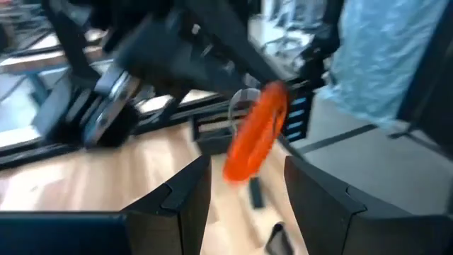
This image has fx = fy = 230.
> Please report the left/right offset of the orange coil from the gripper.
right by 0.5 centimetres
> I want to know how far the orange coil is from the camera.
10.2 centimetres
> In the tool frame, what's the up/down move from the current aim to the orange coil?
up by 2.2 centimetres
